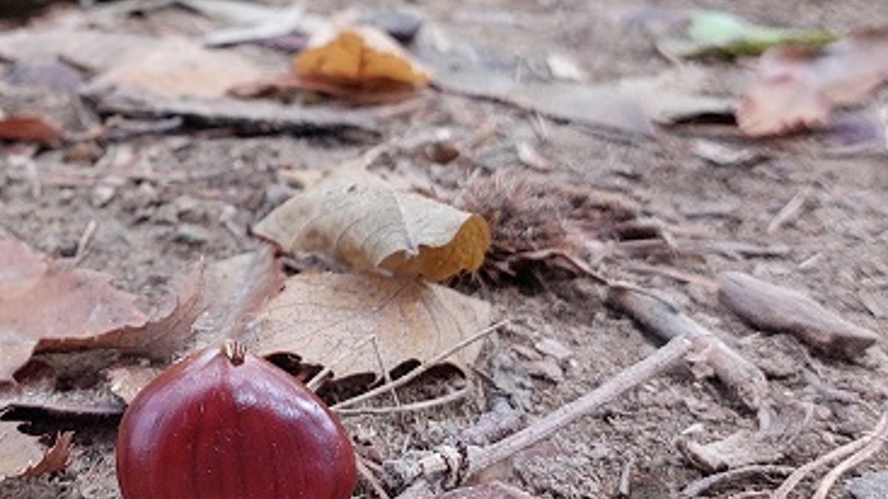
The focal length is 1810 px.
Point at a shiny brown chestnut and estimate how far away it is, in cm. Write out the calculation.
Location: (233, 456)
Edge pixels: (119, 437), (354, 478)
Size in pixels = sqrt((354 - 119)^2 + (478 - 437)^2) = 239 px
Actual size: about 3.0 cm
Distance from the camera = focal length * actual size / size in pixels = 1810 * 3.0 / 239 = 22.7 cm
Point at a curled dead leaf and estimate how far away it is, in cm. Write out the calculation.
Location: (378, 228)
Edge pixels: (272, 211), (487, 245)
Size in pixels = sqrt((487 - 272)^2 + (245 - 211)^2) = 218 px
Actual size: about 3.5 cm
Distance from the camera = focal length * actual size / size in pixels = 1810 * 3.5 / 218 = 29.1 cm
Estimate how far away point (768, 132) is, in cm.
38.0
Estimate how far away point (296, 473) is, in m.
0.228
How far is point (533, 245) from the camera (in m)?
0.302
